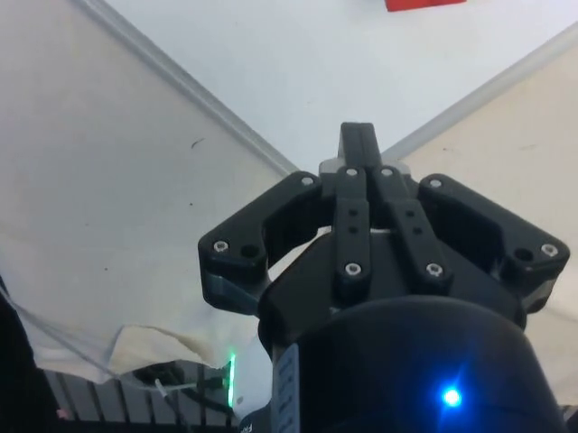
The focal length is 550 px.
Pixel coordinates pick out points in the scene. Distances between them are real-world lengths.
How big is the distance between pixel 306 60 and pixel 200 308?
362 millimetres

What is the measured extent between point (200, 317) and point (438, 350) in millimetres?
607

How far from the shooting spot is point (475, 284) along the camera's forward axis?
0.14m

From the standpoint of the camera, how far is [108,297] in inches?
26.09

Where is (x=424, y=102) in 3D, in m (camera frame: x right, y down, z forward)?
(0.109, -0.101, 0.450)

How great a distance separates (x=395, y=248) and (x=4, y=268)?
60.0 cm

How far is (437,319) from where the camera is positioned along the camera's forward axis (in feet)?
0.37

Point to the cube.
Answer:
(424, 4)

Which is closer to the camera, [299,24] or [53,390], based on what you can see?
[299,24]

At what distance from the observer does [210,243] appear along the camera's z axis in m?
0.15

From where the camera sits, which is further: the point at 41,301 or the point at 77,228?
the point at 41,301

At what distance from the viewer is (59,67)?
440mm

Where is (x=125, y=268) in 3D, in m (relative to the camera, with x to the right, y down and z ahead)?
(-0.186, 0.048, 0.622)

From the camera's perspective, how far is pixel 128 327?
702 mm

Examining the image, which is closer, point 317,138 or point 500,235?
point 500,235

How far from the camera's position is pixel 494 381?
0.10 metres

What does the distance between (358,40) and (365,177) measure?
0.26m

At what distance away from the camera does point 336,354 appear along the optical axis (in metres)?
0.11
